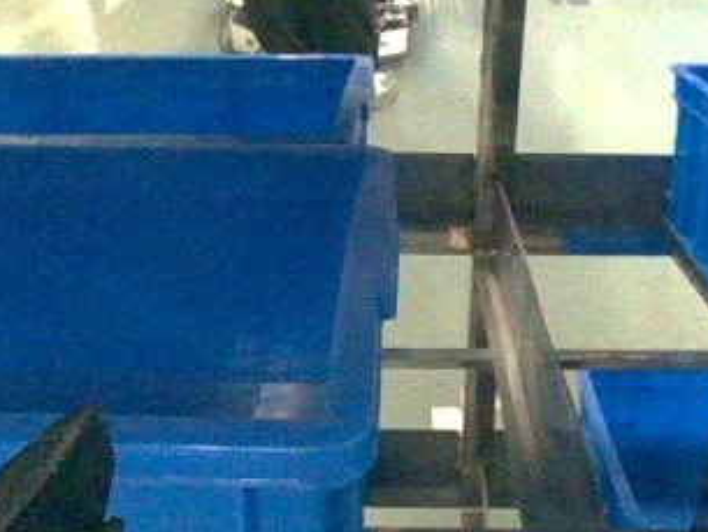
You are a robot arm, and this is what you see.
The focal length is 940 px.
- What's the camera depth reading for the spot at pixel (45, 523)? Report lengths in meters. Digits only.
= 0.088
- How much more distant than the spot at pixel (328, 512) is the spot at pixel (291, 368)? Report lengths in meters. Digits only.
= 0.319
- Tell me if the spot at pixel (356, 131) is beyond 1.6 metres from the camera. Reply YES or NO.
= NO
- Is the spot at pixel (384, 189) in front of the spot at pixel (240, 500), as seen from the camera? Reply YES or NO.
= NO
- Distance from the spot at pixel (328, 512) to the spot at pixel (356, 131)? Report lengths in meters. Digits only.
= 0.429
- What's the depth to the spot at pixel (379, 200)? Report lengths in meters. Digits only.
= 0.510
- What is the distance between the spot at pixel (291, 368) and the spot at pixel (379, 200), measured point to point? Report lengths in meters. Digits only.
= 0.167
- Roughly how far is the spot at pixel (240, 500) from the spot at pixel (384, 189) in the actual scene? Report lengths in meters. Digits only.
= 0.262
